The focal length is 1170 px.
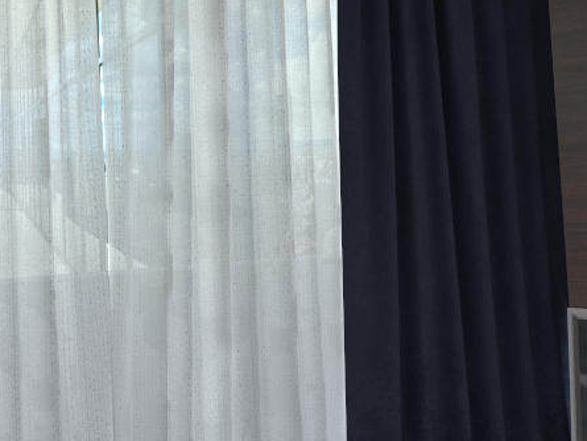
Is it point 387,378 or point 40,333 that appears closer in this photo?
point 40,333

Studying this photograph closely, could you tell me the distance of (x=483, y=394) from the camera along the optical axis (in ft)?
14.7

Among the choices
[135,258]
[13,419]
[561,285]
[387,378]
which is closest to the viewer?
[13,419]

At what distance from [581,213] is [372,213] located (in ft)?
4.25

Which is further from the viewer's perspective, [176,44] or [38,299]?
[176,44]

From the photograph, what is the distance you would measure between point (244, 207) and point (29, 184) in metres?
0.77

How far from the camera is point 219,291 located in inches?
148

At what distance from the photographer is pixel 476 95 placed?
175 inches

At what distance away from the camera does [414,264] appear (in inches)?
168

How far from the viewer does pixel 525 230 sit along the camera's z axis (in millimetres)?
4700

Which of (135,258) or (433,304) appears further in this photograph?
(433,304)

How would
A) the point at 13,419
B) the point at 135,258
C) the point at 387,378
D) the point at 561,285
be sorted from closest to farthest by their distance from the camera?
the point at 13,419
the point at 135,258
the point at 387,378
the point at 561,285

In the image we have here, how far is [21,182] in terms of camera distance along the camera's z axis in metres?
3.39

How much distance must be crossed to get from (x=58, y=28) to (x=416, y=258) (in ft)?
5.23

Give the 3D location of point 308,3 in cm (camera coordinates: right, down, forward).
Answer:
(5, -76, 406)

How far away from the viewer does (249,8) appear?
3926mm

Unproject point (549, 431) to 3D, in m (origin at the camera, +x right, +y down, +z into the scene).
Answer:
(1.00, 0.81, 4.75)

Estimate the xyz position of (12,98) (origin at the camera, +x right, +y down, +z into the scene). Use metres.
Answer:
(-0.82, -0.35, 3.34)

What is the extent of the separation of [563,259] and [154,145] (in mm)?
1960

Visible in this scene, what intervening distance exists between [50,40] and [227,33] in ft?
2.03

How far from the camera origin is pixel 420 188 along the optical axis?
4.30m

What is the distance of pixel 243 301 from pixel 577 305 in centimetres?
123

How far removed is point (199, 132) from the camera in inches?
149
